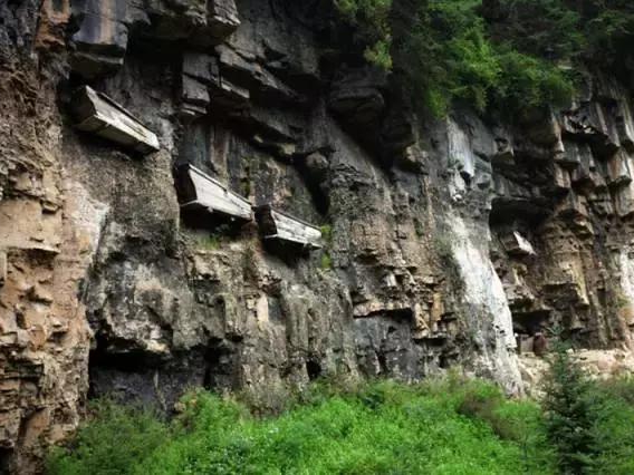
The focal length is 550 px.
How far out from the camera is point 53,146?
7369mm

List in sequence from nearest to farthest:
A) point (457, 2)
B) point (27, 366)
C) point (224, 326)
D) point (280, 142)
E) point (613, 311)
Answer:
1. point (27, 366)
2. point (224, 326)
3. point (280, 142)
4. point (457, 2)
5. point (613, 311)

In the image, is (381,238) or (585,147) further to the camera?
(585,147)

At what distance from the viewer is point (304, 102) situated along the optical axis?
1396 centimetres

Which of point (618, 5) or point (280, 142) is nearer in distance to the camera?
point (280, 142)

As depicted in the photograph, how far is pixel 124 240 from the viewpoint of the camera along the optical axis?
338 inches

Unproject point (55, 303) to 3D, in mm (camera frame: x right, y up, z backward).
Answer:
(-3296, -836, -7004)

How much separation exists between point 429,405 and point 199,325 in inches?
196

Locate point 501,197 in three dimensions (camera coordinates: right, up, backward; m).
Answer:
(6.51, 1.40, -19.46)

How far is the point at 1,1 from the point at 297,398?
789 cm

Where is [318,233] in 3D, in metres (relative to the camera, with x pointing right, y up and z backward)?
(0.04, 0.09, -12.96)

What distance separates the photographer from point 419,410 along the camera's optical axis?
35.4 ft

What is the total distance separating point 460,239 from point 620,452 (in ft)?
29.7

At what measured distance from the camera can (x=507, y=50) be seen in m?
18.6

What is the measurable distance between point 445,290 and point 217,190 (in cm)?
743

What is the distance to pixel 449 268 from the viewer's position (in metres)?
15.5

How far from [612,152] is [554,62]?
484cm

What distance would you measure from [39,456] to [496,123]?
1657cm

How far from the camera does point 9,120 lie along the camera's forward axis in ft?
21.6

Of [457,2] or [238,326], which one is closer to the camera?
[238,326]

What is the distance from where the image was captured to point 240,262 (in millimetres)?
11021

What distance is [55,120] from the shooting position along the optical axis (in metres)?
7.49

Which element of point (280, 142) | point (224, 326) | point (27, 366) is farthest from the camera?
point (280, 142)
